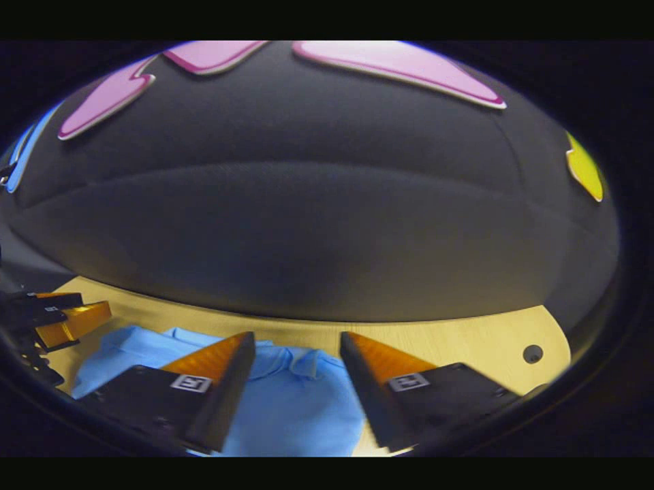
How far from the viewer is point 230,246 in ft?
0.544

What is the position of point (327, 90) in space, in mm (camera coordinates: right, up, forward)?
(4, 92, 87)

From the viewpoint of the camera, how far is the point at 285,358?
21.5 centimetres

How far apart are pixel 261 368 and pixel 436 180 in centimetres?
25.9

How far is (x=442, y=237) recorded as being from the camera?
0.158 m

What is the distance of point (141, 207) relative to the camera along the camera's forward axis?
0.132 meters

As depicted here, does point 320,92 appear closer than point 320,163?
Yes

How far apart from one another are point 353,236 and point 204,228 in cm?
11.6

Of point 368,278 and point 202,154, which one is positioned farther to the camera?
point 368,278

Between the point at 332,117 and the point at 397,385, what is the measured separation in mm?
149

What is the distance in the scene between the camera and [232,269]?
18.8 centimetres

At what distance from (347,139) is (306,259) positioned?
4.33 inches

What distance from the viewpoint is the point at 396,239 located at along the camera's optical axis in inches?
6.33

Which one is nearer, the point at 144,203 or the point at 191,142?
the point at 191,142

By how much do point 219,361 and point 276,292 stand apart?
0.132 m

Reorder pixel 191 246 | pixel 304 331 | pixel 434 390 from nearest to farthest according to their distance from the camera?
pixel 434 390 < pixel 191 246 < pixel 304 331

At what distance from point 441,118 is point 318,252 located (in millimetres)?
142

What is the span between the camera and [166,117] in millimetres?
85

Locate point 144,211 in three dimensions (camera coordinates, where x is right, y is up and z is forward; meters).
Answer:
(-0.153, 0.035, 0.135)

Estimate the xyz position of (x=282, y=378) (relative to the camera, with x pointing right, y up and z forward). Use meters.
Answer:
(-0.043, -0.166, 0.193)

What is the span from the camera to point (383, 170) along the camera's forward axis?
0.399 feet

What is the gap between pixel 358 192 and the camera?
0.434ft

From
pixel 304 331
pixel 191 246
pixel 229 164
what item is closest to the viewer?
pixel 229 164
